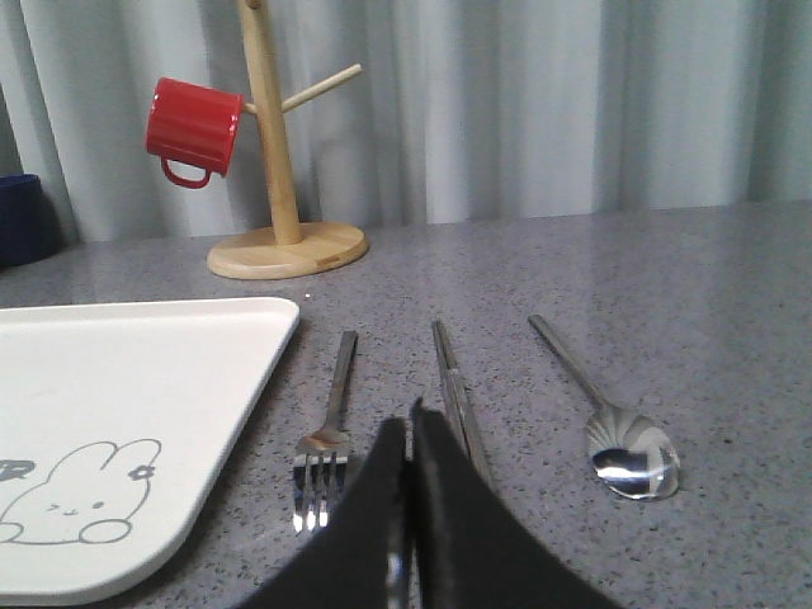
Claim one: the slim silver utensil near (463, 424) sits left of the spoon near (632, 456). Claim two: the slim silver utensil near (463, 424) sits right of the spoon near (632, 456). Which claim is true, the second claim or the first claim?
the first claim

Which would a vertical shutter slit moving right-to-left across the frame expose last, the spoon near (632, 456) or the fork near (322, 451)?
the fork

Keeping the slim silver utensil near (463, 424) visible while masking the fork near (322, 451), from which side of the image should a card slide in: right or left?
left

